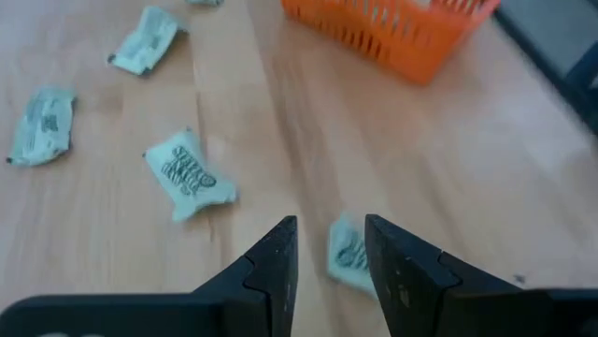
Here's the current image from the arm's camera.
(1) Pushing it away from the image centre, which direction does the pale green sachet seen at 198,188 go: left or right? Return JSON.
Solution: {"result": "left"}
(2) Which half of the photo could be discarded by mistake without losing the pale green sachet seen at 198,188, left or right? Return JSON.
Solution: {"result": "right"}
